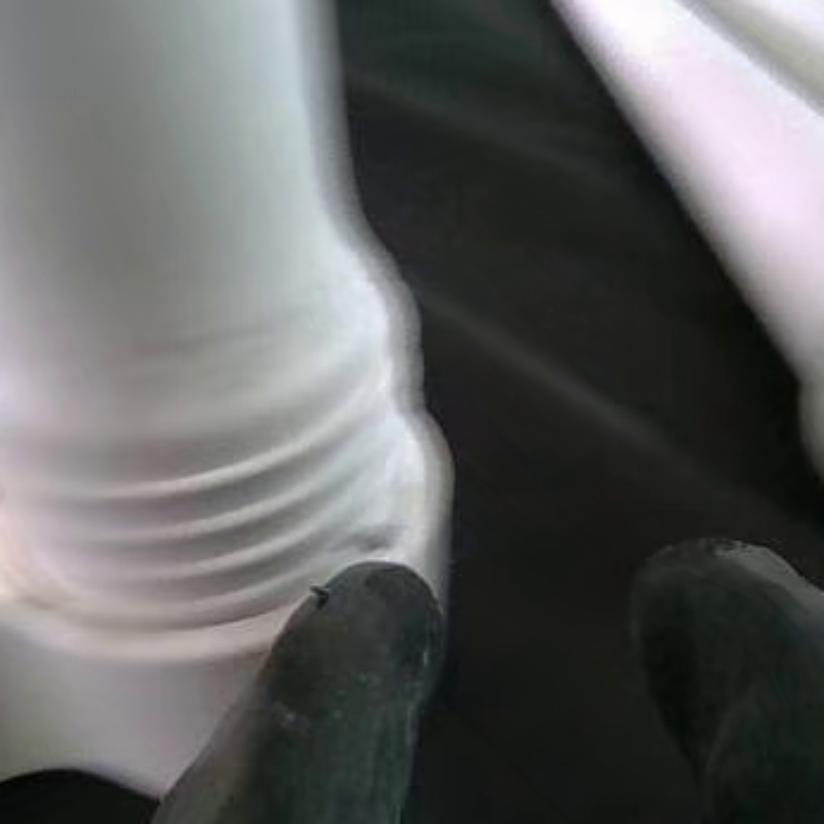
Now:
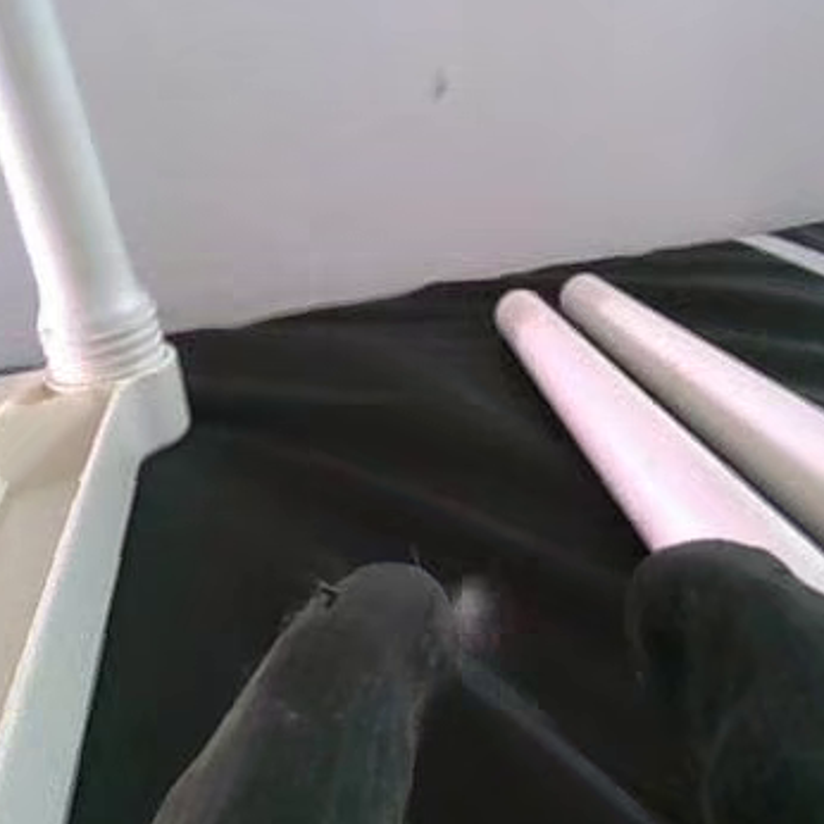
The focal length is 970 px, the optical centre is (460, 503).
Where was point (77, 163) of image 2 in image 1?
out of view
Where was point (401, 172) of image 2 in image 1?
out of view
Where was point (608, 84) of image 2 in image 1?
out of view
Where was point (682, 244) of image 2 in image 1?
out of view
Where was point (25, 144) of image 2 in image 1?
out of view
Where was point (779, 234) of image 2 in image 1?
out of view
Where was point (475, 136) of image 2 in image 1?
out of view
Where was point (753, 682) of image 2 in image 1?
on the gripper
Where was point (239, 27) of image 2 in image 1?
out of view
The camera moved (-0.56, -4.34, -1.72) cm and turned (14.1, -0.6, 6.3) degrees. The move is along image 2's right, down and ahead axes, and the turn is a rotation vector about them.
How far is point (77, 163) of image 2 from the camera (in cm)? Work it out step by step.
Same point in image 1: out of view, so can't triangulate
Depth by eye: about 36.2 cm
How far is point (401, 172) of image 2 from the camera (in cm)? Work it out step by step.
Same point in image 1: out of view, so can't triangulate
Depth by eye: about 52.4 cm
